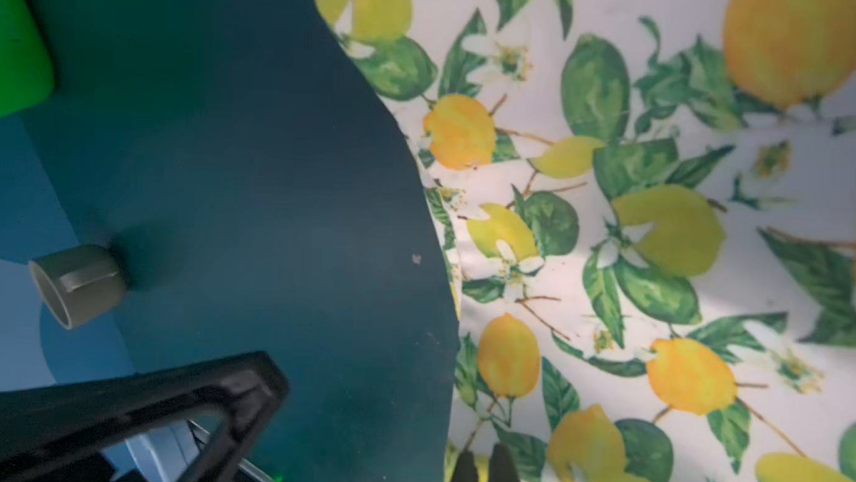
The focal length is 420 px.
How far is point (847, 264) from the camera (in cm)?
8.3
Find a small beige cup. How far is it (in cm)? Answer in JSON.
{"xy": [77, 276], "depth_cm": 36.7}
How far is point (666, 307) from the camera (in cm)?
11.1
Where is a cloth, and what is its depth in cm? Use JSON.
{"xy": [726, 105], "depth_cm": 8.6}
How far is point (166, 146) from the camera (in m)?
0.273
